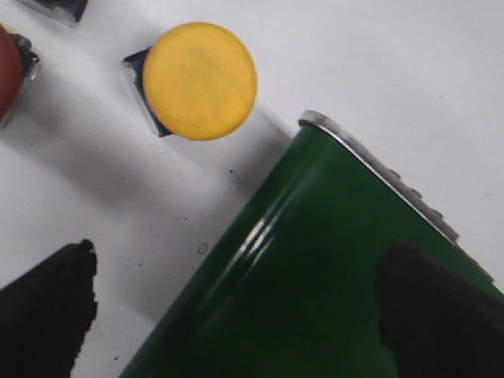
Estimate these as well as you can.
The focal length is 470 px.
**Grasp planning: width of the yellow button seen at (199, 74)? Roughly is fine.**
Best guess: 4 cm.

